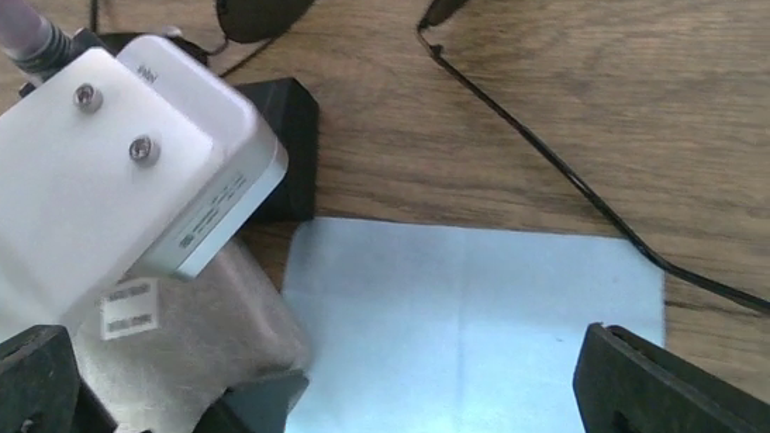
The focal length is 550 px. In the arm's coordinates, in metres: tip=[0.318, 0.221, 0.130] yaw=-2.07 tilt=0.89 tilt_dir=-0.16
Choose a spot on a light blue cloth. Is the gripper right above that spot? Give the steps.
Light blue cloth: pixel (446, 331)
Going straight down, the gripper lands at: (452, 372)
Error right in the picture ~ 0.000 m
Error up in the picture ~ 0.013 m
Picture right, in the arm's axes = (cos(yaw), sin(yaw)) = (cos(-2.07), sin(-2.07)) = (-0.479, -0.878)
Picture up, in the arm's axes = (-sin(yaw), cos(yaw)) = (0.878, -0.479)
Move = error right * picture right + error up * picture up = 0.000 * (-0.479, -0.878) + 0.013 * (0.878, -0.479) = (0.011, -0.006) m
Target = tip + move = (0.318, 0.221) + (0.011, -0.006) = (0.329, 0.215) m
Length of the move = sqrt(0.011**2 + (-0.006)**2) = 0.013 m
Lined up (within 0.02 m)? 0.013 < 0.02, so yes
